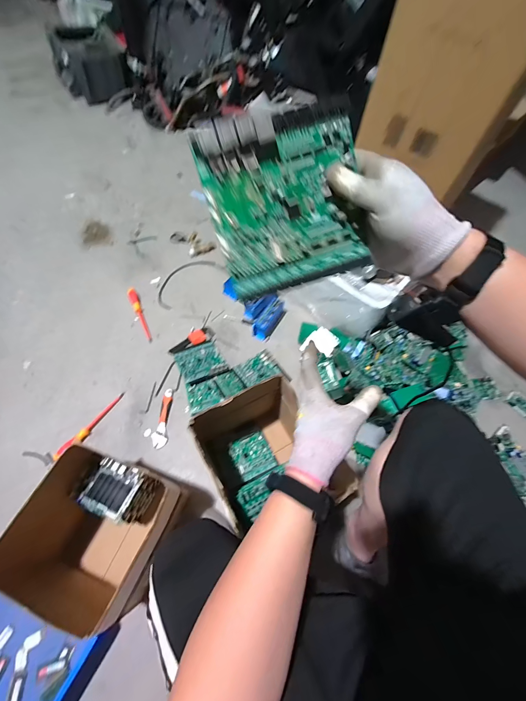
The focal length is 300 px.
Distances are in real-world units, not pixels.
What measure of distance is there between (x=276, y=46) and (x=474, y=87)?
1.316m

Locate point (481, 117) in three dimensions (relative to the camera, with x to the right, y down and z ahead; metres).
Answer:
(0.598, -0.639, 0.814)

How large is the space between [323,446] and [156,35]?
2.413m

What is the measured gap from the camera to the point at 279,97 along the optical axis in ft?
4.976

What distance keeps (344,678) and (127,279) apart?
1267 mm

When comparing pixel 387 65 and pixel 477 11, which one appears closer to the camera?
pixel 477 11

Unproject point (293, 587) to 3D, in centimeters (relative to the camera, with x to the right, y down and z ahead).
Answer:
(3.0, 23.6, 29.5)

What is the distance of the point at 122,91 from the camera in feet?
5.929

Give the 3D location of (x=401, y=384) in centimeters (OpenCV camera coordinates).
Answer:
(44.8, 11.1, 95.9)

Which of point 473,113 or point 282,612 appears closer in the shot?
point 282,612

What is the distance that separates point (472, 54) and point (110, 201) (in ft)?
4.919

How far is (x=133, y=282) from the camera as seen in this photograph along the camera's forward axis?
120.4 centimetres

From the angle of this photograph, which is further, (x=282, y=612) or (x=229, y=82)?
(x=229, y=82)

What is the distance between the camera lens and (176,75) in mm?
1761

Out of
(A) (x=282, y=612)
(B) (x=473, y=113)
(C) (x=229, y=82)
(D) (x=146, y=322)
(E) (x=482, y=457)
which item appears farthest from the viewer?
(C) (x=229, y=82)

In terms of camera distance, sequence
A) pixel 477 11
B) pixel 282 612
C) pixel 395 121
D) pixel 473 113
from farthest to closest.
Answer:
pixel 395 121
pixel 473 113
pixel 477 11
pixel 282 612

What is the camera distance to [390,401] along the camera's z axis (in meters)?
0.972

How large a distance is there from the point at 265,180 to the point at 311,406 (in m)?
0.259

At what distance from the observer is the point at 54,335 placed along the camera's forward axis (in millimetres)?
1144

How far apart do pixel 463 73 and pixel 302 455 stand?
3.451 ft

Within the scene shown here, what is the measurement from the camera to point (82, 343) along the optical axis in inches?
43.84

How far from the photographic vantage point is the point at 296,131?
0.279 meters

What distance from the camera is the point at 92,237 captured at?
51.49 inches
